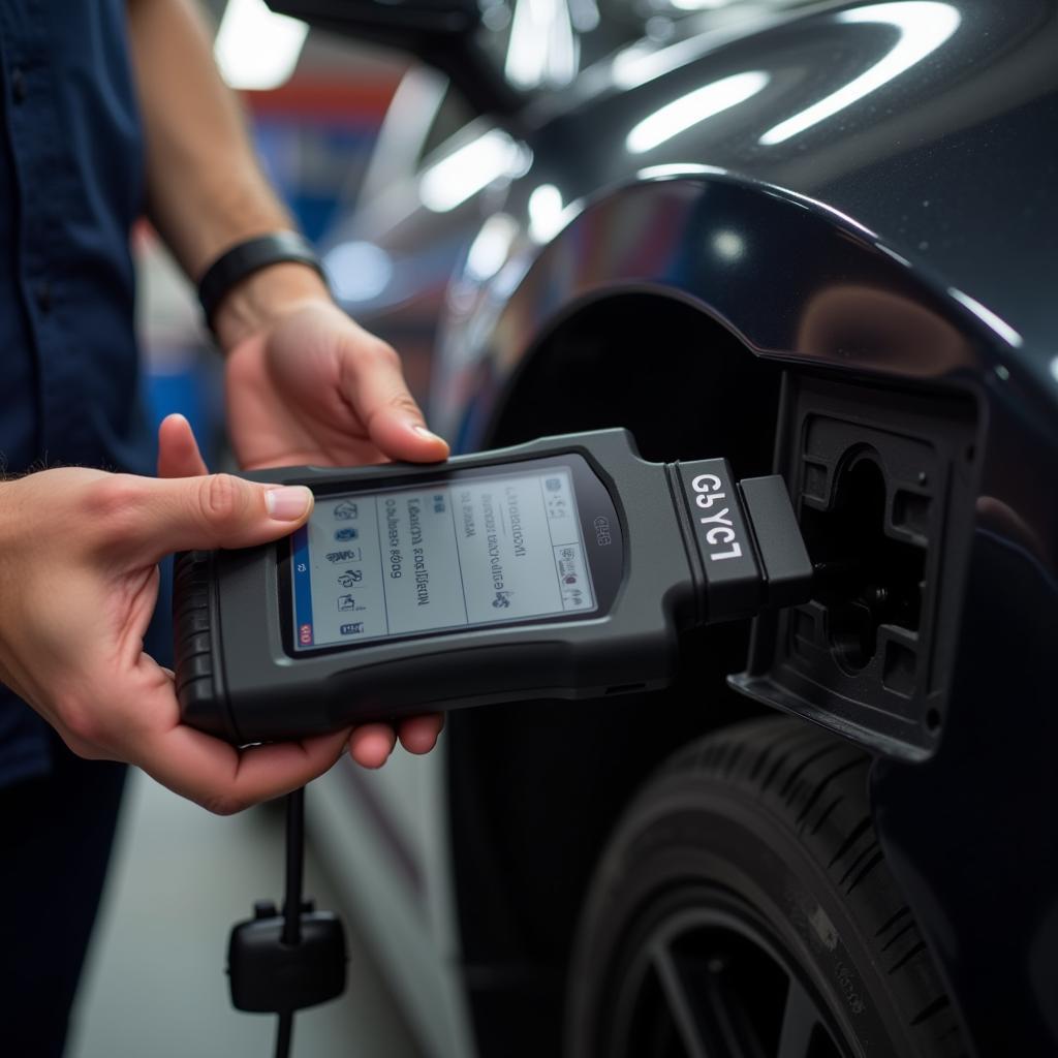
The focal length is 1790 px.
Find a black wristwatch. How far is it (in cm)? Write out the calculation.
Pixel: (252, 263)
Opposite edges: (199, 290), (307, 239)
Size in the image = sqrt((307 - 199)^2 + (290 - 239)^2) = 119 px
Real size: about 5.8 cm
Distance = focal length * real size / size in the image = 1790 * 5.8 / 119 = 87.2 cm
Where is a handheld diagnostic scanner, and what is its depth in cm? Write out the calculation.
Pixel: (475, 583)
Opposite edges: (179, 647), (792, 525)
Size in the image = sqrt((792 - 179)^2 + (647 - 525)^2) = 625 px
Real size: about 22.5 cm
Distance = focal length * real size / size in the image = 1790 * 22.5 / 625 = 64.4 cm
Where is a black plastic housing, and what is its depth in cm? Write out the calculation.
Pixel: (873, 560)
Opposite edges: (857, 738), (882, 389)
Size in the image = sqrt((882 - 857)^2 + (738 - 389)^2) = 350 px
Real size: about 11.8 cm
Distance = focal length * real size / size in the image = 1790 * 11.8 / 350 = 60.3 cm
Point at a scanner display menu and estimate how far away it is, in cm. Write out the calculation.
Pixel: (439, 558)
Opposite edges: (293, 583), (581, 536)
Size in the image = sqrt((581 - 293)^2 + (583 - 536)^2) = 292 px
Real size: about 10.8 cm
Distance = focal length * real size / size in the image = 1790 * 10.8 / 292 = 66.2 cm
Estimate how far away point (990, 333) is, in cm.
52.8
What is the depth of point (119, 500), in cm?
61.5
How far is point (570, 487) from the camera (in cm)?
67.6
